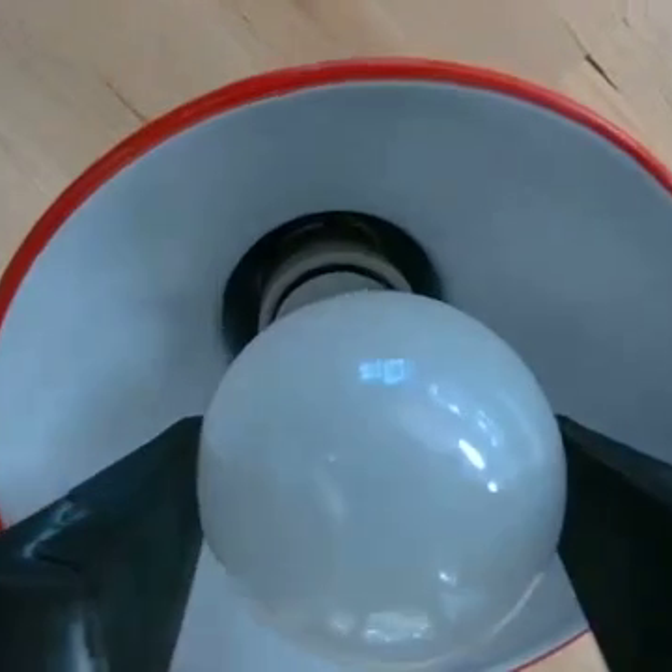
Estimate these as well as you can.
Prompt: Would choosing the lightbulb be an error if the request was for whichever of the lightbulb and the red lamp shade is further right in the image?
Response: yes

Prompt: If a detector's box for the lightbulb landed squarely on the red lamp shade, is the box displaced to the left or right of where it belongs?
Response: right

